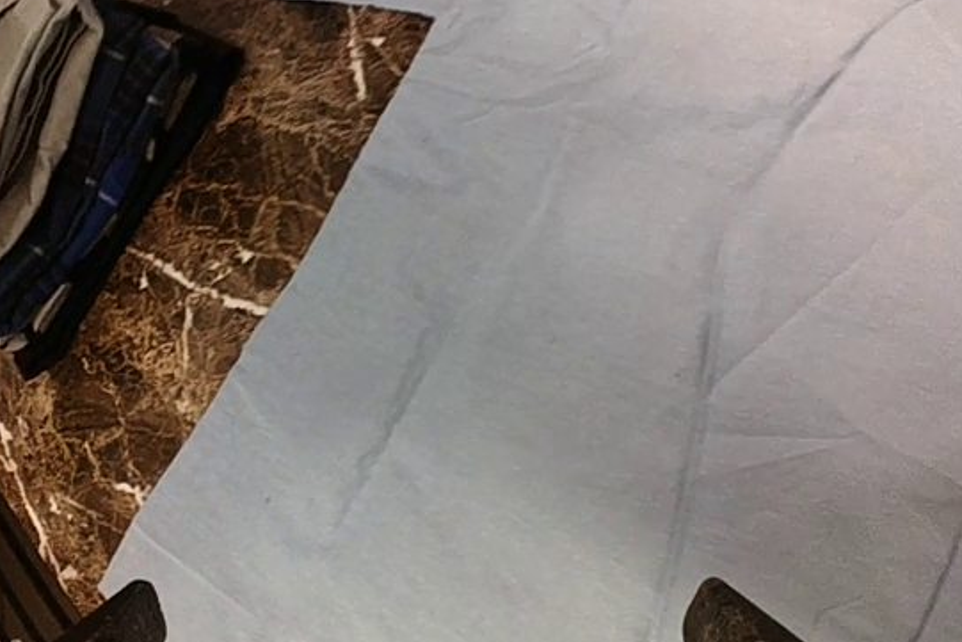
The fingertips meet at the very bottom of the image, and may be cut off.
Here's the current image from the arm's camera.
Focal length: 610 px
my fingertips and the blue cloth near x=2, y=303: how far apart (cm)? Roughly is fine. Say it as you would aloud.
Thirty centimetres.

